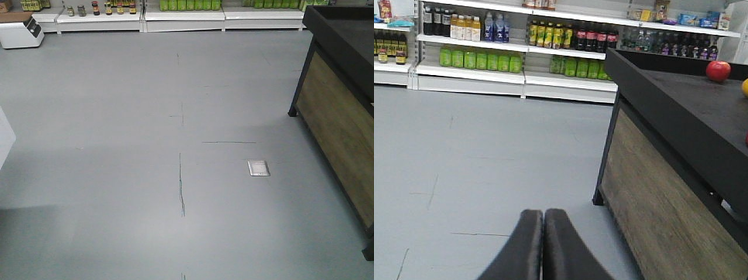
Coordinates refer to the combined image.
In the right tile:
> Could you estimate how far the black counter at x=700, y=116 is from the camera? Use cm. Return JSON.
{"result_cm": 93.7}
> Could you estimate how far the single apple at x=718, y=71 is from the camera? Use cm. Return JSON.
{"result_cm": 161.3}
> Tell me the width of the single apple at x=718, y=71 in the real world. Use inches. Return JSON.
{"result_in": 3.8}
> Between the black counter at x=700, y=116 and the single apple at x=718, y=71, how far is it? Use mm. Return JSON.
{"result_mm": 796}
